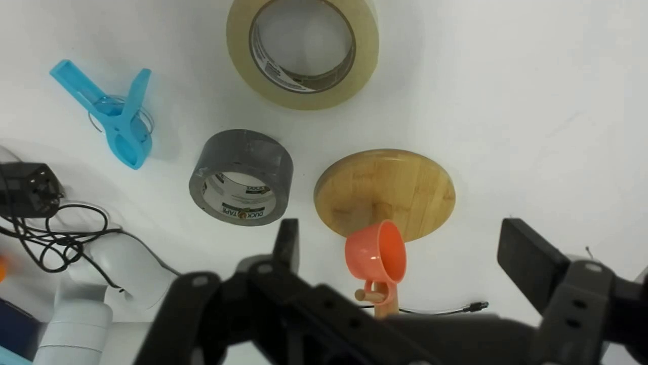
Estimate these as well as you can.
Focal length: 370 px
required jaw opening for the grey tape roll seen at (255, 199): 9 centimeters
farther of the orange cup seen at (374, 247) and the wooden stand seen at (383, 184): the wooden stand
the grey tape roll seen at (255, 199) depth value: 42 centimeters
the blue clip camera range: 35 centimeters
